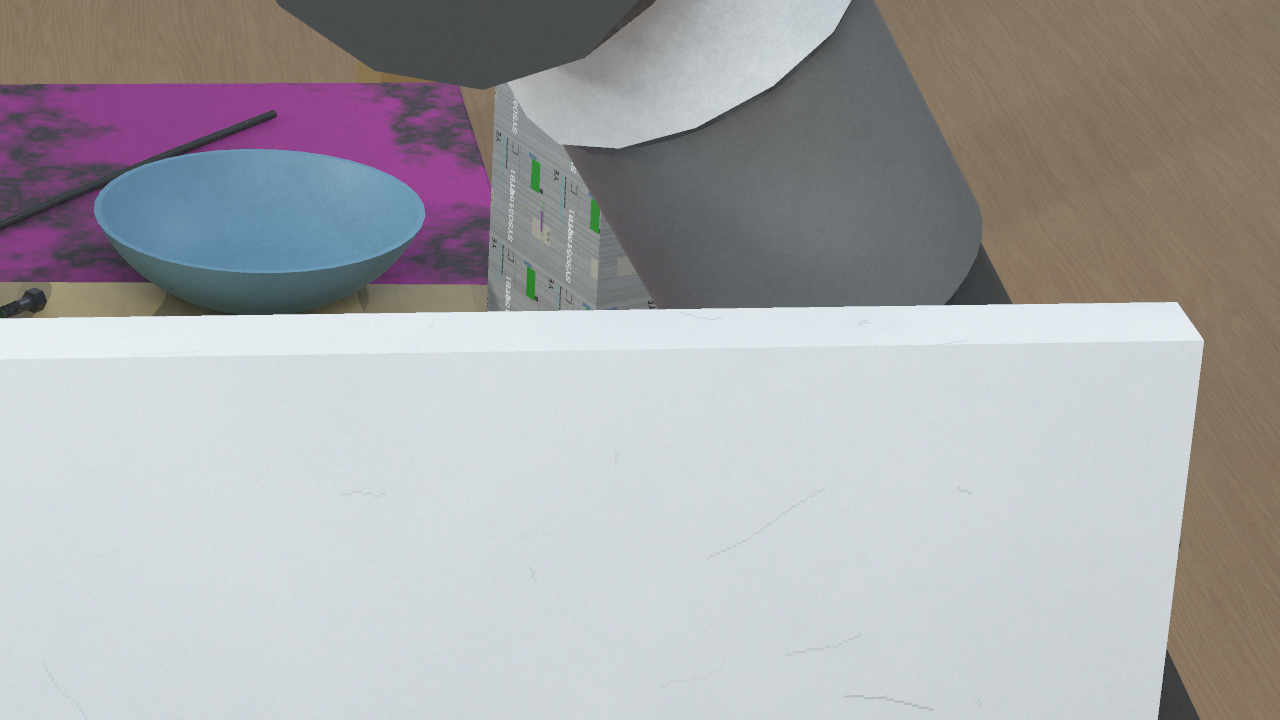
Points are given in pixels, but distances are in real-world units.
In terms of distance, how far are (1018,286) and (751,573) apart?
2.647 metres

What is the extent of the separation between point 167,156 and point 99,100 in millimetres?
95

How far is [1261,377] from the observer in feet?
10.743

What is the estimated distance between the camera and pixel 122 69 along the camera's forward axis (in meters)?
3.819

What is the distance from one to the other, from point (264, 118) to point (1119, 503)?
1.179 meters

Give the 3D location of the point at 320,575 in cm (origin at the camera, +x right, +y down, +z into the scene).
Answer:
(-6.5, 4.4, 78.8)

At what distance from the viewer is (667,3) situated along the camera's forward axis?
2.539 feet

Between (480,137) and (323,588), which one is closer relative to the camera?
(323,588)

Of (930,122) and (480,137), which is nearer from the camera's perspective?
(930,122)

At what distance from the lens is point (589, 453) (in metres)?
0.786

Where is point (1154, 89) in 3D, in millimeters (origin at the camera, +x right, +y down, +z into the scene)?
(525, -276, 3923)

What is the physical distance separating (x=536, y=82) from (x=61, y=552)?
0.137 metres

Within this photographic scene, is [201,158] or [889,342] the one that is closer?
[889,342]

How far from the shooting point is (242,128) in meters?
1.930

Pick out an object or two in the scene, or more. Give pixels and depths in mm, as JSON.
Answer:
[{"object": "bolt", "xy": [26, 303], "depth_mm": 1707}]

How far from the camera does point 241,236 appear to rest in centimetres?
179.0

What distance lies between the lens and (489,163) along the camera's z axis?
3.637 metres

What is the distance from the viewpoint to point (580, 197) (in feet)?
5.402
